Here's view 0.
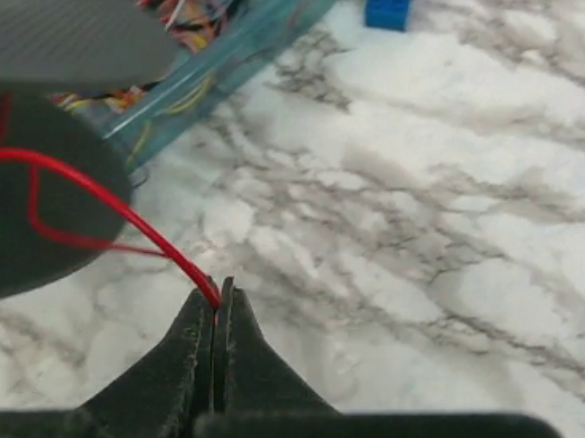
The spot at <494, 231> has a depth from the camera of 42 cm.
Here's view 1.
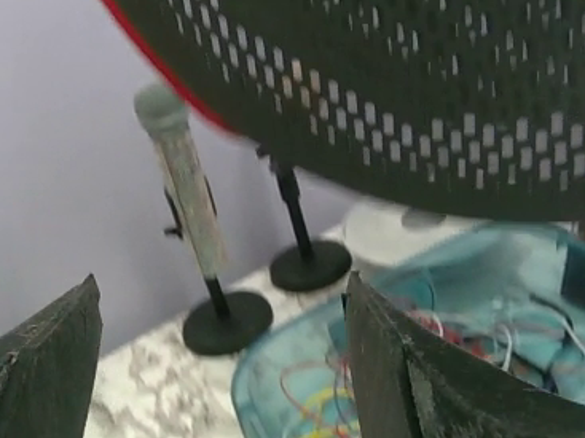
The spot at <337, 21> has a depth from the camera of 12 cm.
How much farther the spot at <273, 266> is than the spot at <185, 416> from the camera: 19 cm.
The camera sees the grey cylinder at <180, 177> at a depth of 59 cm.
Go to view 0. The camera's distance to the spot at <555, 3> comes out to 48 cm.
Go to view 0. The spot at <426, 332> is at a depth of 40 cm.
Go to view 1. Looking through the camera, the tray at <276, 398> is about 60 cm away.
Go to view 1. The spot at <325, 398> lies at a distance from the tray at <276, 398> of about 5 cm.
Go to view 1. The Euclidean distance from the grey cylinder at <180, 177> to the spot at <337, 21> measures 49 cm.
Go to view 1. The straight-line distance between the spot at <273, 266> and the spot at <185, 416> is 25 cm.
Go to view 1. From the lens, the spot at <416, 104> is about 13 cm away.
